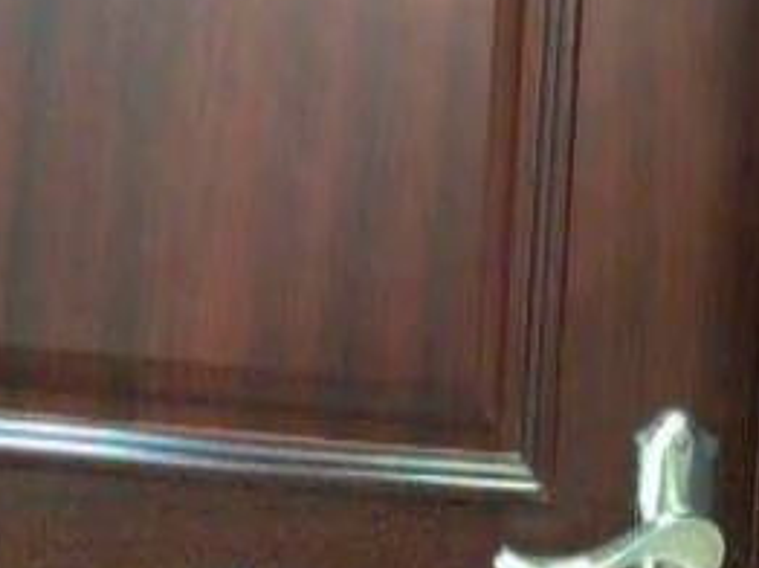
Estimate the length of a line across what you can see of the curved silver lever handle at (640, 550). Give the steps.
Actual span ≈ 12.4 cm
Edge pixels: (496, 563), (724, 544)
Apparent span = √((724 − 496)² + (563 − 544)²) = 229 px
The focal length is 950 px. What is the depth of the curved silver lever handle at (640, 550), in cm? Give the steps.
Distance from the camera = focal length × actual span / apparent span = 950 × 12.4 / 229 = 51.4 cm
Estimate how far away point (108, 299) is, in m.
0.509
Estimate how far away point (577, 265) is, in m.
0.516
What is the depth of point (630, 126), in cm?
51.7
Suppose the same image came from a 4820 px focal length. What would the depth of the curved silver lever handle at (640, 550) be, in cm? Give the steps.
Distance from the camera = focal length × actual span / apparent span = 4820 × 12.4 / 229 = 261.0 cm
